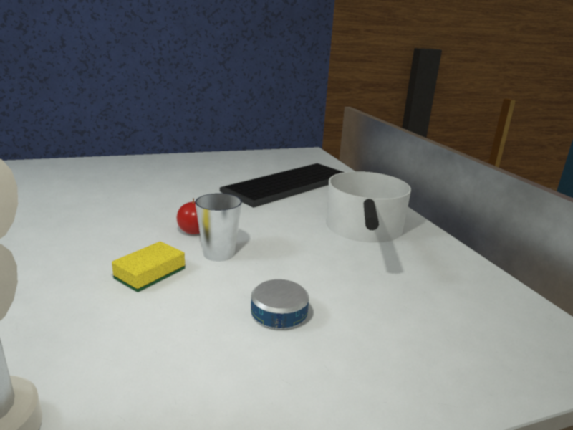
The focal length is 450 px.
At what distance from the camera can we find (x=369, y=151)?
142.5 cm

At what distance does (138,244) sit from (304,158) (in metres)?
0.719

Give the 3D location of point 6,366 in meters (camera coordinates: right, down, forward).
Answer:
(-0.274, 0.148, 0.439)

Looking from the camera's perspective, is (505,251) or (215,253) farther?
(505,251)

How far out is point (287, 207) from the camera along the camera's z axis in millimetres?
1050

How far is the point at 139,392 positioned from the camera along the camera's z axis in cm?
51.8

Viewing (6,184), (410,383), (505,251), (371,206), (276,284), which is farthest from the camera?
(505,251)

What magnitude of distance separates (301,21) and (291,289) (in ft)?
3.282

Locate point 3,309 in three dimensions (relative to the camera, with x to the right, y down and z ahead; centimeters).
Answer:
(-25.5, 8.6, 40.5)

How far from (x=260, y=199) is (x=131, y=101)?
552 millimetres

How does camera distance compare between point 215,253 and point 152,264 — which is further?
point 215,253

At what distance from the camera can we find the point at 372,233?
0.894 meters

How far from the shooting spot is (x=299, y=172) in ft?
4.075

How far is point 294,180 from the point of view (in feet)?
3.860

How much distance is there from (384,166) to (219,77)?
0.567 m

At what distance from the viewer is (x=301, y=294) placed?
65.6 cm

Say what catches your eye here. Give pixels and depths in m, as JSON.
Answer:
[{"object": "keyboard", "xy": [281, 184], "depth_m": 1.145}, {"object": "cup", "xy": [218, 224], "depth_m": 0.764}, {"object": "can", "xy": [279, 304], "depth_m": 0.632}, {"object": "sponge", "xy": [148, 266], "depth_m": 0.712}]

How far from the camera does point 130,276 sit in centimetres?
69.7
